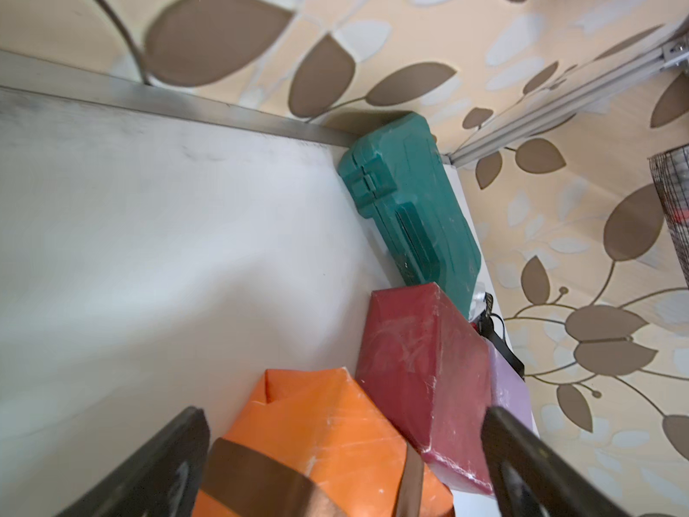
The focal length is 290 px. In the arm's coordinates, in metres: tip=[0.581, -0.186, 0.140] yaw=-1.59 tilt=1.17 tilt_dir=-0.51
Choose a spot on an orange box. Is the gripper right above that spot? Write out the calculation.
Orange box: pixel (310, 453)
Where the gripper would land: (196, 420)
Gap right in the image ≈ 0.019 m
Gap up in the image ≈ -0.012 m
Image right, in the arm's axes = (cos(yaw), sin(yaw)) = (cos(-1.59), sin(-1.59)) = (-0.019, -1.000)
Image up, in the arm's axes = (-sin(yaw), cos(yaw)) = (1.000, -0.019)
Move = gap right × image right + gap up × image up = 0.019 × (-0.019, -1.000) + (-0.012) × (1.000, -0.019) = (-0.012, -0.019) m
Target = tip + move = (0.581, -0.186) + (-0.012, -0.019) = (0.569, -0.205) m
Distance to move = √((-0.012)² + (-0.019)²) = 0.022 m
Lined up (within 0.02 m)? 0.022 ≥ 0.02, so no
